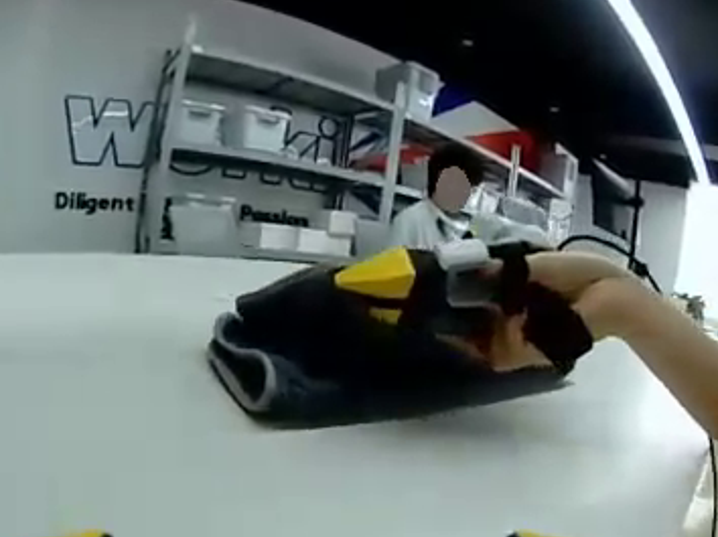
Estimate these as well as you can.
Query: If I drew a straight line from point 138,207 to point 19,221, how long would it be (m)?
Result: About 0.803 m.
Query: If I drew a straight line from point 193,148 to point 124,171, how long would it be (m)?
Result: About 0.706 m.
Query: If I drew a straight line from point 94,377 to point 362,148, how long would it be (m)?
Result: About 3.419 m.
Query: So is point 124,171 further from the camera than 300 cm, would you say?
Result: No.
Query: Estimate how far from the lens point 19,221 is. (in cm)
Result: About 197.3 cm.
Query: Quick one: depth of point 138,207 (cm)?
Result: About 248.5 cm.
